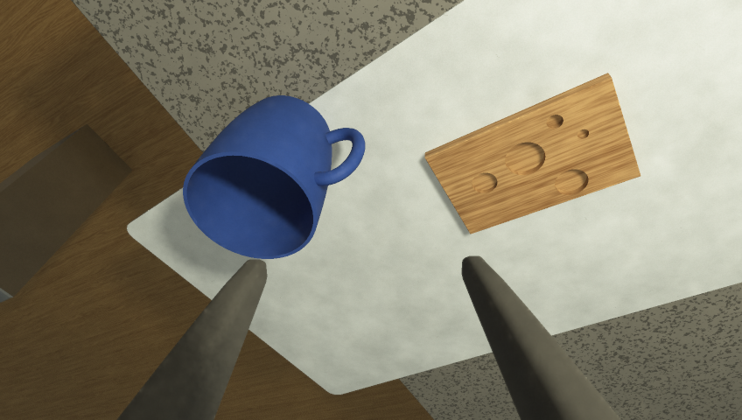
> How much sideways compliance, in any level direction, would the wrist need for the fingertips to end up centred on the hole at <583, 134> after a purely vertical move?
16.0 cm.
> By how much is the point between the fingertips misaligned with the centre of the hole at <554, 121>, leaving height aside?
13.4 cm.
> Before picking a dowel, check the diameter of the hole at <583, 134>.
0.9 cm.
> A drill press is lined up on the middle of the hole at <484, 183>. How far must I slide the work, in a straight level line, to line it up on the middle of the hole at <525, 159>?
4.0 cm.
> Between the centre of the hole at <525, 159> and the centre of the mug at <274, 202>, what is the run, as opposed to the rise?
20.4 cm.
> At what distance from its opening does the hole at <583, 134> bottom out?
0.4 cm.
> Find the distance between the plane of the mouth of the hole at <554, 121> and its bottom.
0.6 cm.
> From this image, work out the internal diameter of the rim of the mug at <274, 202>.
9.0 cm.
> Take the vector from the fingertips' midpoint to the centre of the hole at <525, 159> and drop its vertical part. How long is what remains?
14.1 cm.
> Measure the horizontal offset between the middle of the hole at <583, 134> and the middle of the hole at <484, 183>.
8.6 cm.
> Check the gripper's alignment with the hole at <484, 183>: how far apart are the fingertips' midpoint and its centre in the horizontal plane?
14.4 cm.
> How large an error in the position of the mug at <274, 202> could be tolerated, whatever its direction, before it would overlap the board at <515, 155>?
6.4 cm.
